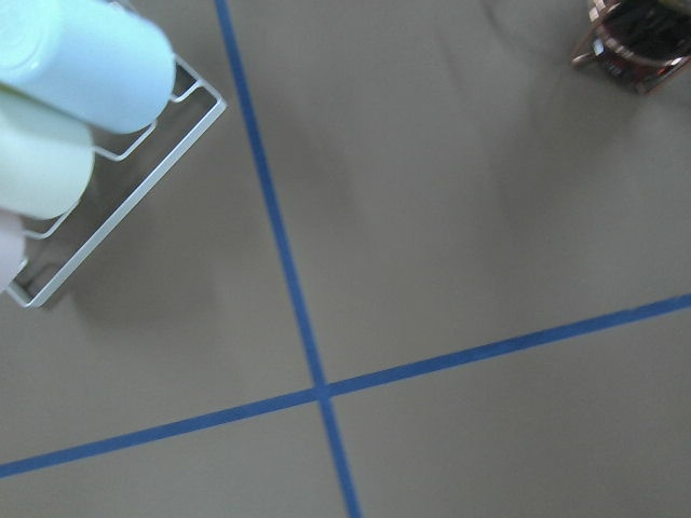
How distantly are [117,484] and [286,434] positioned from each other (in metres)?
0.138

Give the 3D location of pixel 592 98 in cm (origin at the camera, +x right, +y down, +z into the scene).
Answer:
(18.6, -12.4, 37.9)

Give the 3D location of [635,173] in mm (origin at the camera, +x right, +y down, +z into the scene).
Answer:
(214, -66, 371)

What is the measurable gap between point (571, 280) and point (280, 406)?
0.773 feet

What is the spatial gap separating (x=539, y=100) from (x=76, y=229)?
0.379 meters

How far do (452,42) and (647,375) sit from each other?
0.287 meters

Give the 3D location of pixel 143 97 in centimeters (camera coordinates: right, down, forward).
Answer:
(-12.6, -10.2, 31.1)

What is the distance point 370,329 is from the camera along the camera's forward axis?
0.378m

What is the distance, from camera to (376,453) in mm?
369

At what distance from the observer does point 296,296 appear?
0.385 m

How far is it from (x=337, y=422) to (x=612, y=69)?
1.079 ft

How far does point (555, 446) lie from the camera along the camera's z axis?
0.358 metres

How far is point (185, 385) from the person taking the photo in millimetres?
387

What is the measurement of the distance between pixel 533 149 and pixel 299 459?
0.956ft

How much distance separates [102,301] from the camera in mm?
399

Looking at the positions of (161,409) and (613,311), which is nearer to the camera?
(613,311)

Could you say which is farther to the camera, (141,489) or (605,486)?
(141,489)

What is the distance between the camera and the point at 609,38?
341mm

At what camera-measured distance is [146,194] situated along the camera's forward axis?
40.4 cm

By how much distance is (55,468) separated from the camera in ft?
1.281
